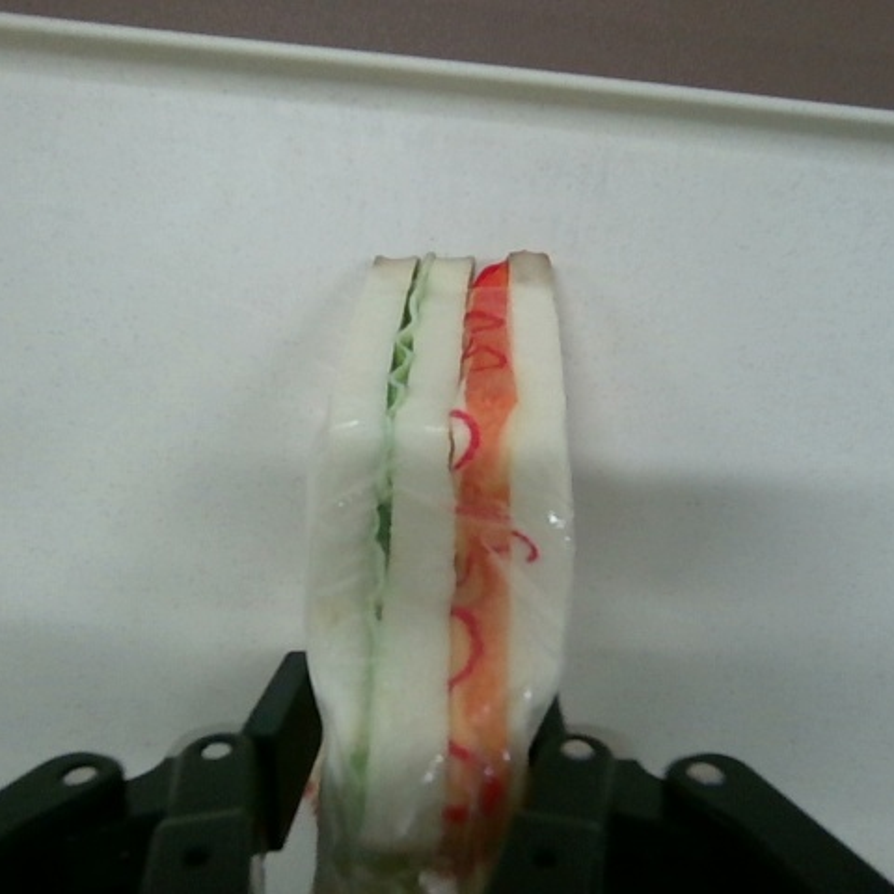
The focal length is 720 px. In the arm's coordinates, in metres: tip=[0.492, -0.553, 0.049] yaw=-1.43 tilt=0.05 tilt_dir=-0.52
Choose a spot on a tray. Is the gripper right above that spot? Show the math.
Tray: at (131, 224)
Spot straight below the gripper: (420, 688)
Offset right in the image ≈ -0.074 m
Offset up in the image ≈ 0.110 m
Image right, in the arm's axes = (cos(yaw), sin(yaw)) = (cos(-1.43), sin(-1.43)) = (0.140, -0.990)
Image up, in the arm's axes = (-sin(yaw), cos(yaw)) = (0.990, 0.140)
Move = offset right * image right + offset up * image up = -0.074 * (0.140, -0.990) + 0.110 * (0.990, 0.140) = (0.099, 0.089) m
Goal = tip + move = (0.492, -0.553) + (0.099, 0.089) = (0.591, -0.464) m
Distance to move = sqrt(0.099^2 + 0.089^2) = 0.133 m
Lined up (within 0.02 m)? 0.133 >= 0.02, so no
